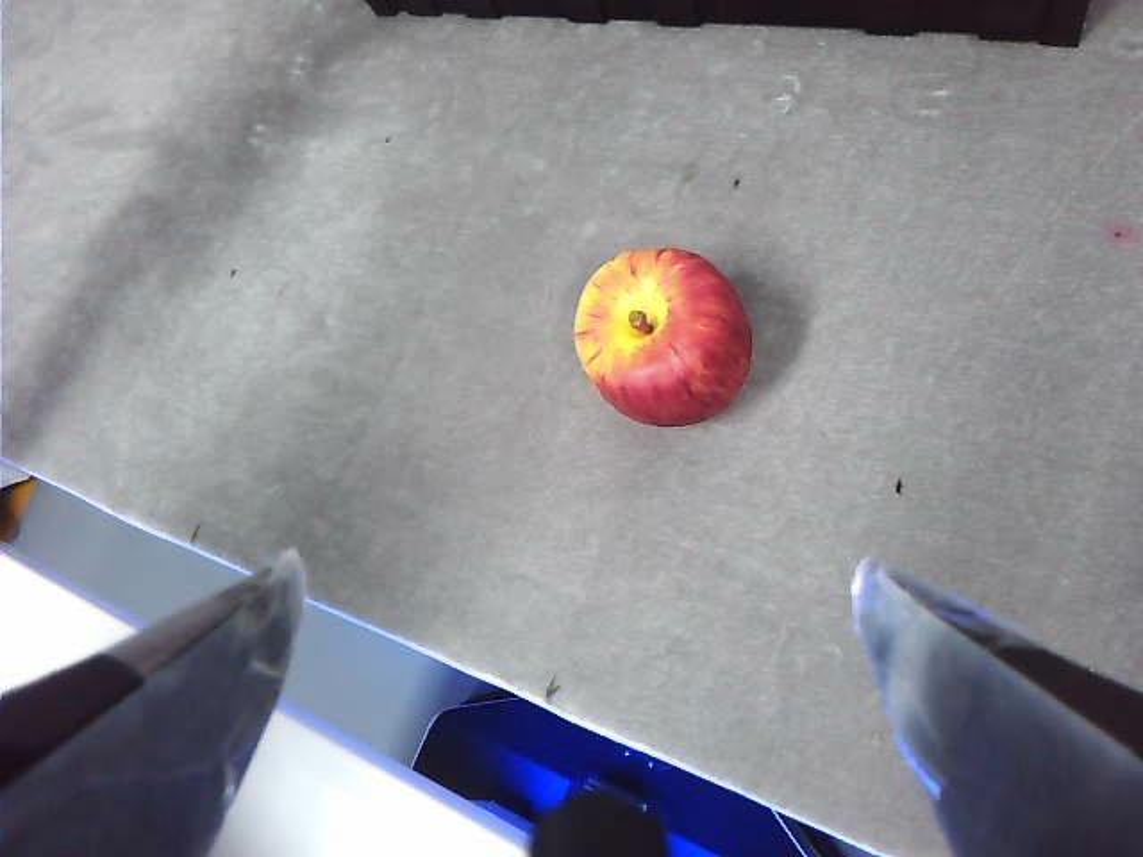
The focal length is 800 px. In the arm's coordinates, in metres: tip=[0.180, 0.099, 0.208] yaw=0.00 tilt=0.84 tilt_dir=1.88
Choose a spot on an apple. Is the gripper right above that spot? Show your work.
Apple: pixel (665, 340)
Where the gripper would land: (743, 698)
Error right in the picture: about -0.013 m
Error up in the picture: about 0.122 m
Picture right, in the arm's axes = (cos(yaw), sin(yaw)) = (cos(0.00), sin(0.00)) = (1.000, 0.000)
Picture up, in the arm's axes = (-sin(yaw), cos(yaw)) = (0.000, 1.000)
Move = error right * picture right + error up * picture up = -0.013 * (1.000, 0.000) + 0.122 * (0.000, 1.000) = (-0.013, 0.122) m
Goal = tip + move = (0.180, 0.099) + (-0.013, 0.122) = (0.167, 0.221) m
Length of the move = sqrt((-0.013)^2 + 0.122^2) = 0.123 m
Lined up (within 0.02 m)? 0.123 >= 0.02, so no
